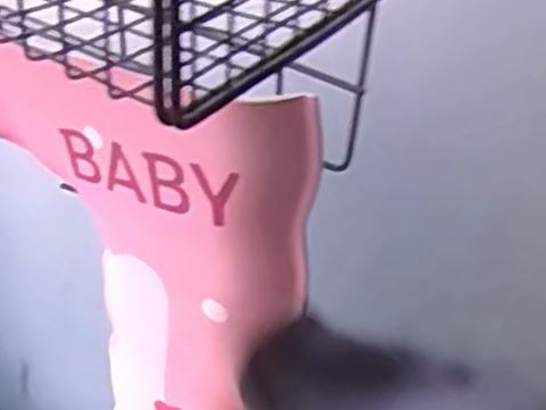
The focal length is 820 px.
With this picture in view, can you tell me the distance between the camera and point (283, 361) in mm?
283

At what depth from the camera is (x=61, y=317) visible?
50.0 centimetres

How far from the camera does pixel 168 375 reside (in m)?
0.34

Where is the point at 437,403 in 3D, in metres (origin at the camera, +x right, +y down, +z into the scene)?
(0.053, 0.065, 0.267)

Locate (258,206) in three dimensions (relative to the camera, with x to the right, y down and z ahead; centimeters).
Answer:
(-0.5, 0.1, 26.8)

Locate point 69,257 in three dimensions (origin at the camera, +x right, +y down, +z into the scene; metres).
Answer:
(-0.119, 0.031, 0.474)

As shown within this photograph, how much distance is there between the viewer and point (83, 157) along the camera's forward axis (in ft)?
0.99

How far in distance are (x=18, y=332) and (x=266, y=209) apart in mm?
306

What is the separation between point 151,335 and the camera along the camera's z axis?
0.34 metres

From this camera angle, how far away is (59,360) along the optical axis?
51.7 cm

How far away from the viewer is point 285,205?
0.882ft

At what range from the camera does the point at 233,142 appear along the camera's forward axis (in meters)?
0.25

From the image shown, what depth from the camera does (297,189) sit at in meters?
0.27
